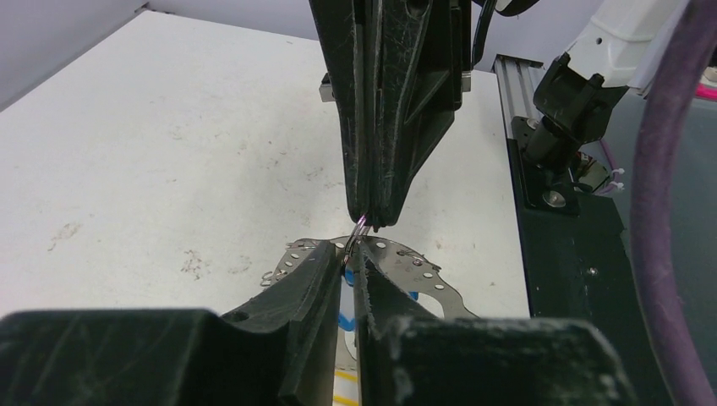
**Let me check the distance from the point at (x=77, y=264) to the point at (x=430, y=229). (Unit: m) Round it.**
0.37 m

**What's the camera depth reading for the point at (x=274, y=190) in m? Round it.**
0.45 m

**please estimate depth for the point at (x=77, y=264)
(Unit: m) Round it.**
0.36 m

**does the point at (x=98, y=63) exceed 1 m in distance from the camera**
no

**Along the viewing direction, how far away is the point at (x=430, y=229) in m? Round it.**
0.44 m

